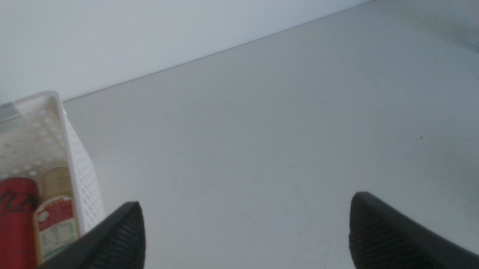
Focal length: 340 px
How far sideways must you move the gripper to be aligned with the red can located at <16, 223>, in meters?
Just about 0.269 meters to the left.
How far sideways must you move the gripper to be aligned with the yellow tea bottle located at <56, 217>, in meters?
Just about 0.228 meters to the left.
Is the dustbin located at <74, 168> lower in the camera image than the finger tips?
No.
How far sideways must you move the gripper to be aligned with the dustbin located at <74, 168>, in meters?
Just about 0.178 meters to the left.
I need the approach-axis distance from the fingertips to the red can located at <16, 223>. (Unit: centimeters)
It's 23.9 centimeters.
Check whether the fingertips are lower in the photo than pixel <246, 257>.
No.
